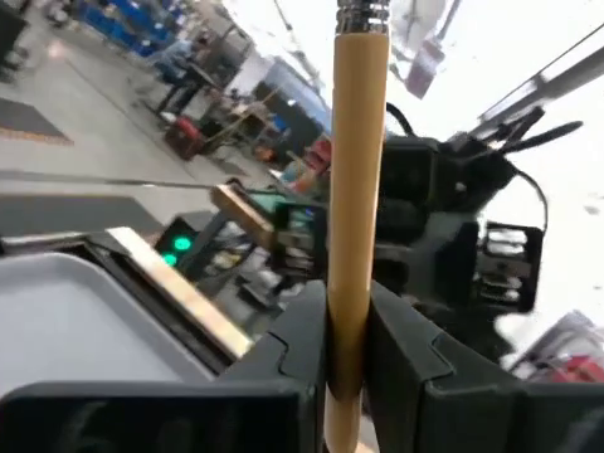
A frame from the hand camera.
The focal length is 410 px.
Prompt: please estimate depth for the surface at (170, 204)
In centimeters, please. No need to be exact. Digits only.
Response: 365

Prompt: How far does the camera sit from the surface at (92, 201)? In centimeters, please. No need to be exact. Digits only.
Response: 272

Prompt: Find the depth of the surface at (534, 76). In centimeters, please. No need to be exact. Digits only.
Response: 246

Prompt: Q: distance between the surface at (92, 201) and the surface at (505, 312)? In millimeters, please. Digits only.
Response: 2906

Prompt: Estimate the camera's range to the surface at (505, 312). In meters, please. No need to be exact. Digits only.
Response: 0.25

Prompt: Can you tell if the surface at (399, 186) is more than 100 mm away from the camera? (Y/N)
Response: Y

